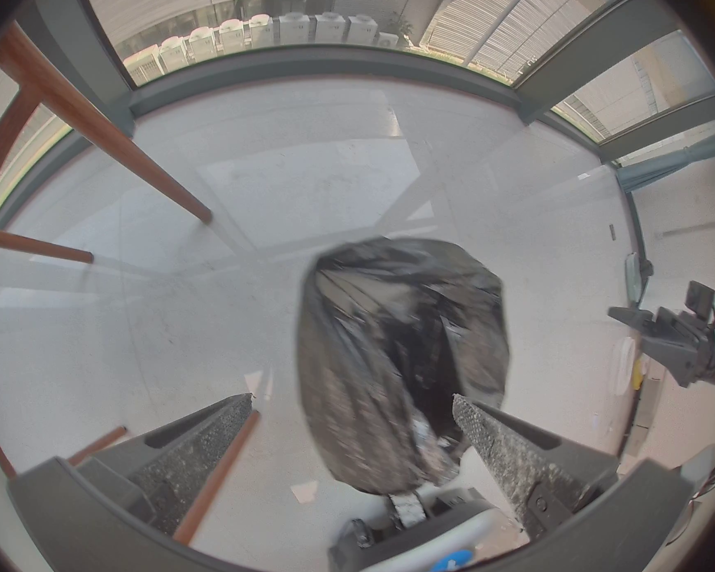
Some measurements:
Question: Let me know the depth of the surface at (278, 145).
A. 42.0 centimetres
B. 89.3 centimetres
Answer: A

Question: Let me know the depth of the surface at (396, 135).
A. 49.3 centimetres
B. 71.2 centimetres
Answer: A

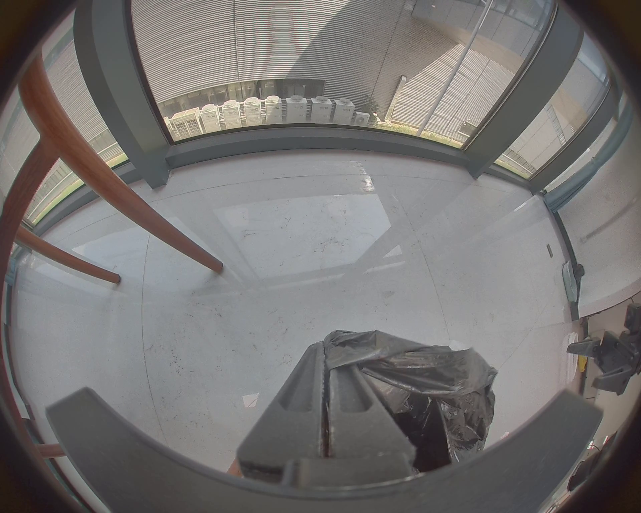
Question: Let me know the depth of the surface at (408, 136).
A. 63.6 centimetres
B. 44.5 centimetres
Answer: A

Question: Let me know the depth of the surface at (407, 159).
A. 33.8 centimetres
B. 120.8 centimetres
C. 63.9 centimetres
Answer: C

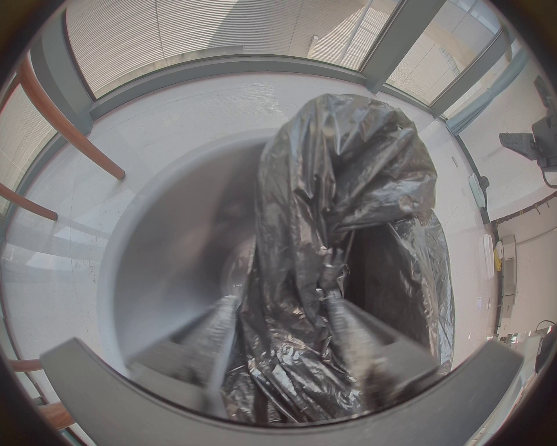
Question: Let me know the depth of the surface at (168, 167).
A. 60.0 centimetres
B. 28.1 centimetres
C. 13.2 centimetres
D. 128.0 centimetres
Answer: B

Question: Let me know the depth of the surface at (195, 153).
A. 50.3 centimetres
B. 82.3 centimetres
C. 30.8 centimetres
Answer: C

